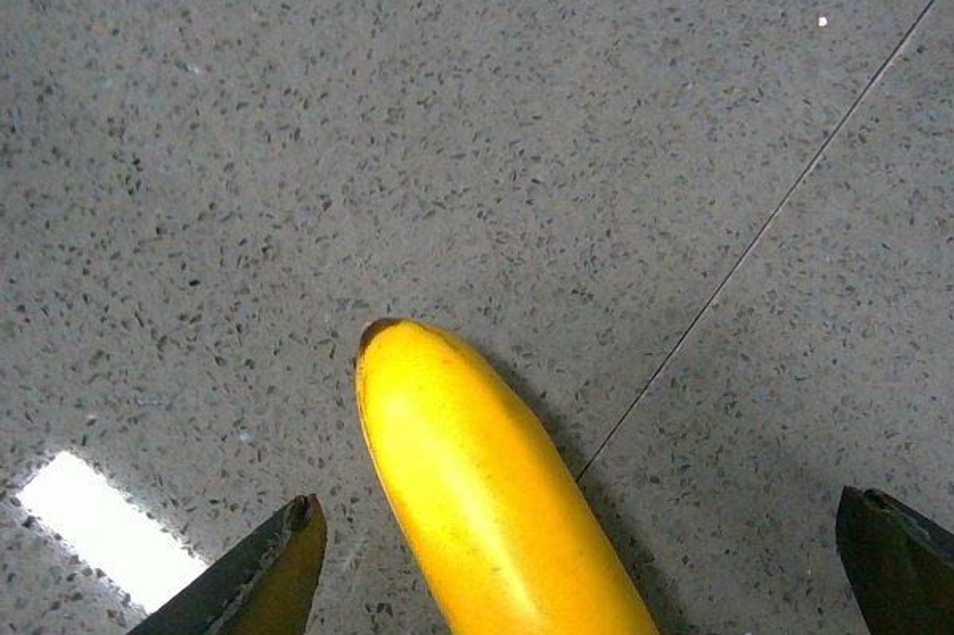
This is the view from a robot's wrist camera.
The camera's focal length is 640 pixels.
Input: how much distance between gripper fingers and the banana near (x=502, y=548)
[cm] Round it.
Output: 2 centimetres
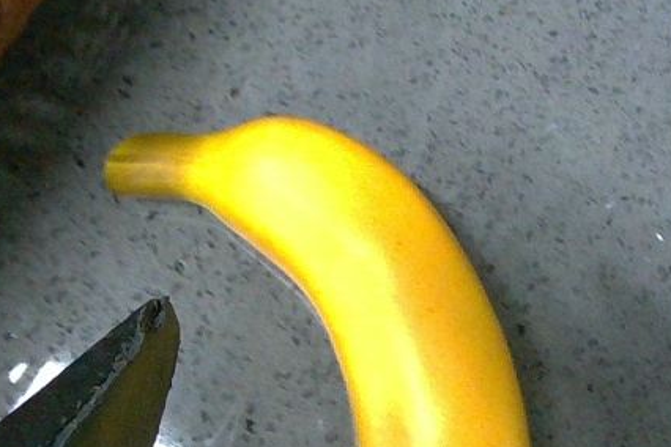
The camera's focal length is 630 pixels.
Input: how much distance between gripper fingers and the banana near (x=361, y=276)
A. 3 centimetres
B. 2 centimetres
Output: A.
